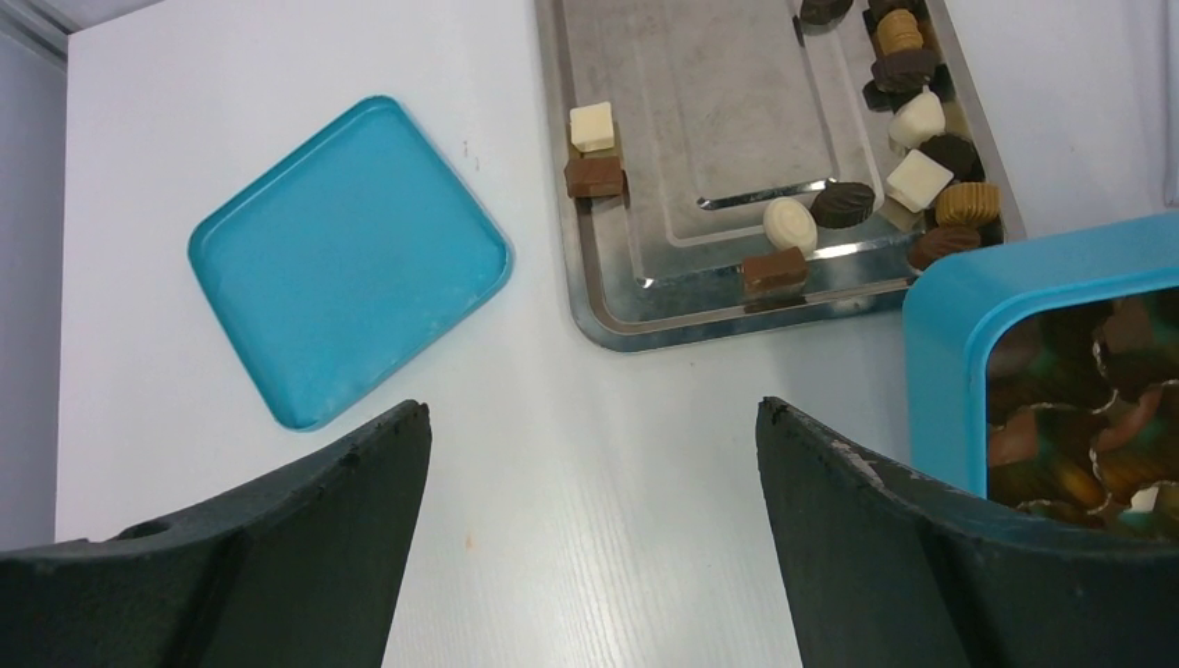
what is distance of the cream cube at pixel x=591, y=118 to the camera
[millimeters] 388
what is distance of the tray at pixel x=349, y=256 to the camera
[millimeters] 410
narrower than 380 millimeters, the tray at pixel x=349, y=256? Yes.
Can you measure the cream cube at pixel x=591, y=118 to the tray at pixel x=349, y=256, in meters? 0.188
